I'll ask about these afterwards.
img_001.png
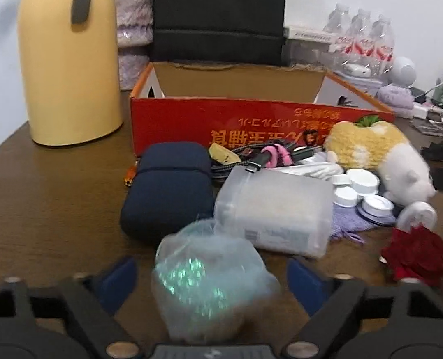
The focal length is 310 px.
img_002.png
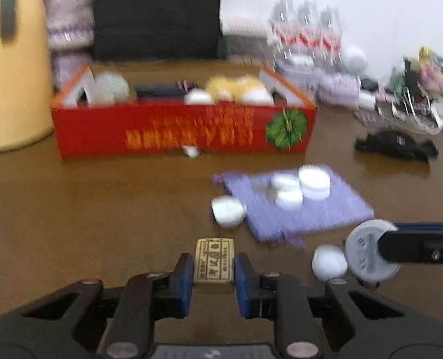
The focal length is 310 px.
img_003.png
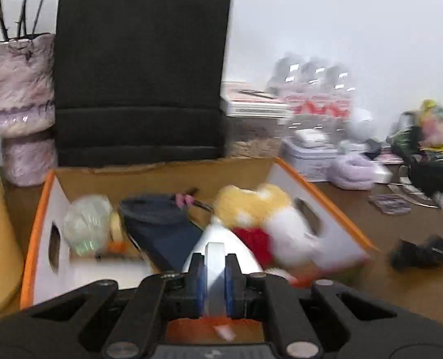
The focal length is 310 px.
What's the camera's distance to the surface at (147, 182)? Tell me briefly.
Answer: About 0.402m from the camera.
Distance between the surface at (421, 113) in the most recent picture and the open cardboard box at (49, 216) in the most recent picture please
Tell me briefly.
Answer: About 0.879m apart.
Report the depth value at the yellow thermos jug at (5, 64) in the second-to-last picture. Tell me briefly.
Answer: Looks like 0.297m.
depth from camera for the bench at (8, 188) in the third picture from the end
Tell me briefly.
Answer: Looks like 0.277m.
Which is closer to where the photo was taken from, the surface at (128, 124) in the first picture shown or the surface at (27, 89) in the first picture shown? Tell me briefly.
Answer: The surface at (27, 89) in the first picture shown, I think.
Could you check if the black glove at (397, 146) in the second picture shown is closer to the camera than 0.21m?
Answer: No
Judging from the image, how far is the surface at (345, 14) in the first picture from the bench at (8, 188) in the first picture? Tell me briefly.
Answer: roughly 0.749m
